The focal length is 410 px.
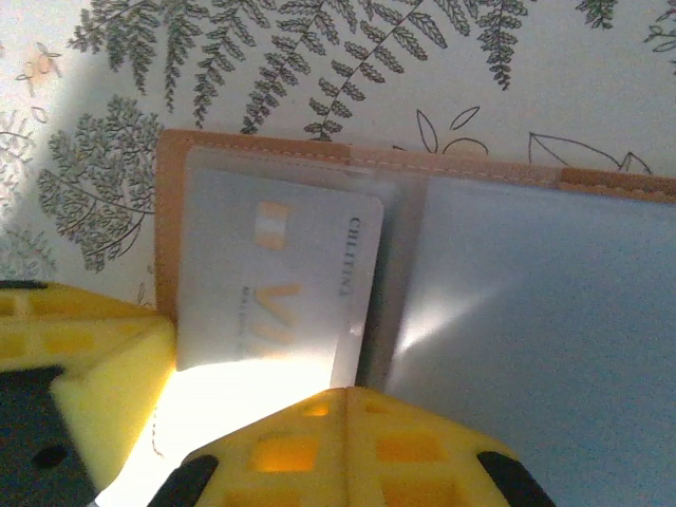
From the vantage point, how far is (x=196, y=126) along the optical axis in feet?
0.387

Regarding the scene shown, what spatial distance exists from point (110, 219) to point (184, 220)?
0.043 metres

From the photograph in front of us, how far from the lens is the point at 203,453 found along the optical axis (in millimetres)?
64

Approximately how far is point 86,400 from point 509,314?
9.0 centimetres

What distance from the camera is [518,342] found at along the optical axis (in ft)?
0.273

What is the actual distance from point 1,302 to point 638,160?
148mm

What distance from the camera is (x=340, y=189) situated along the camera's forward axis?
0.310ft

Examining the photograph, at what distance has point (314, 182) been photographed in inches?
3.82

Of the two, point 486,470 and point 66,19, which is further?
point 66,19

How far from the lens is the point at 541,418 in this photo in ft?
0.271

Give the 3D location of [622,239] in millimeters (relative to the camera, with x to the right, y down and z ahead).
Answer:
(51, -3, 75)

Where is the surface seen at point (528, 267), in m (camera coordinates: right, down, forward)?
(0.037, 0.003, 0.081)

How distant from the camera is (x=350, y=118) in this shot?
0.323 feet

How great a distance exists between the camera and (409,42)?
0.300 feet

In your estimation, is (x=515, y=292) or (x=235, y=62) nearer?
(x=515, y=292)

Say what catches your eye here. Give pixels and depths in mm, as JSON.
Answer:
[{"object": "card", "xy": [276, 286], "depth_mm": 101}]

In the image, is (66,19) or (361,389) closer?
(361,389)
